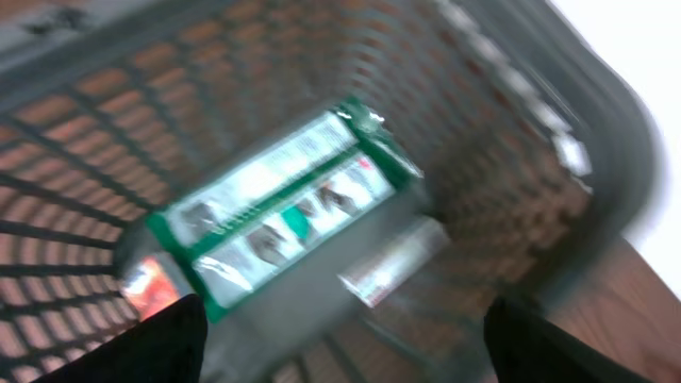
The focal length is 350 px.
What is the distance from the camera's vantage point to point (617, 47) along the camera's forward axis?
1.270ft

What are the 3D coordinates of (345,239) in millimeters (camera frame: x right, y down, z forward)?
(3, 58, 422)

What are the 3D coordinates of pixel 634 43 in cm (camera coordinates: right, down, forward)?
(31.9, -16.3, 37.4)

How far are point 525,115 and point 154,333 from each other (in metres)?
0.294

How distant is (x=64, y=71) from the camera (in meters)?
0.201

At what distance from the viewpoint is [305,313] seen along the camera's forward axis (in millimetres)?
397

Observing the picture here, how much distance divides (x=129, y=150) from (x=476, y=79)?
0.304m

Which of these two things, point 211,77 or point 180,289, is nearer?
point 211,77

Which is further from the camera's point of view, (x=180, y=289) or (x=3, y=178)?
(x=180, y=289)

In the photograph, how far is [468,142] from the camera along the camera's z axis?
0.349 meters

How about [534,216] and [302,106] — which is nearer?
[534,216]

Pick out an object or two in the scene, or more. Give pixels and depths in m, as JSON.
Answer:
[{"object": "green-and-white packet", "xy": [283, 202], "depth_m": 0.417}, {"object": "orange scrap", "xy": [144, 287], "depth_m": 0.350}]

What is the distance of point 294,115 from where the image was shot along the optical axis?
0.434m

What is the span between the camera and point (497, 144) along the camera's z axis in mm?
321

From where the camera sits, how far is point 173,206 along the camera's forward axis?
0.400 meters

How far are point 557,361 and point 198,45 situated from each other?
0.908 ft

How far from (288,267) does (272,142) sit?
156 millimetres

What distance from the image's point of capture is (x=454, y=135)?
36.0cm
